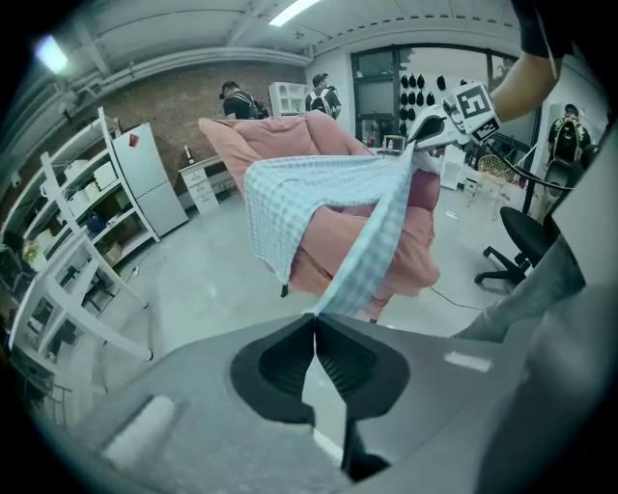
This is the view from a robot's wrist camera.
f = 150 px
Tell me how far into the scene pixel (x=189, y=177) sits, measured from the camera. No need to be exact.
161 centimetres from the camera.

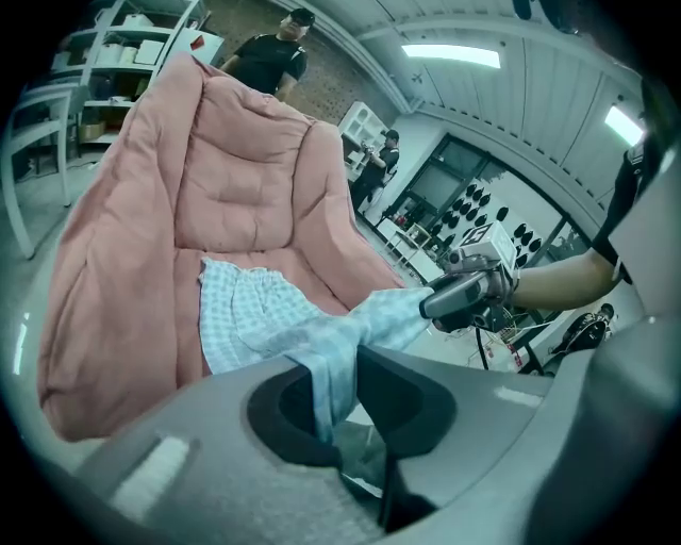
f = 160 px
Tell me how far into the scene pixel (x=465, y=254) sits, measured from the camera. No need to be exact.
23 centimetres from the camera.

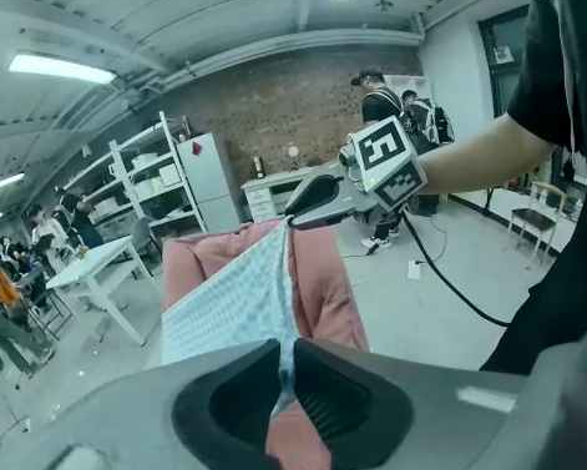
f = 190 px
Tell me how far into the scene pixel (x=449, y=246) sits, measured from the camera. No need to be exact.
164 centimetres from the camera.

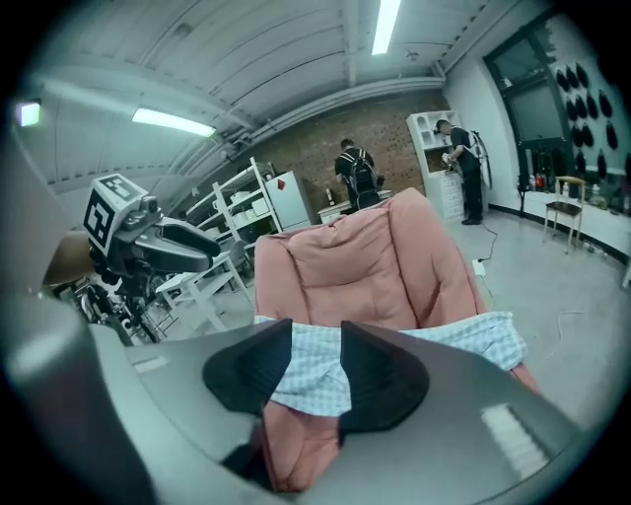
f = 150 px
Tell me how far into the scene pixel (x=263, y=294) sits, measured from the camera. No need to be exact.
42 centimetres from the camera.

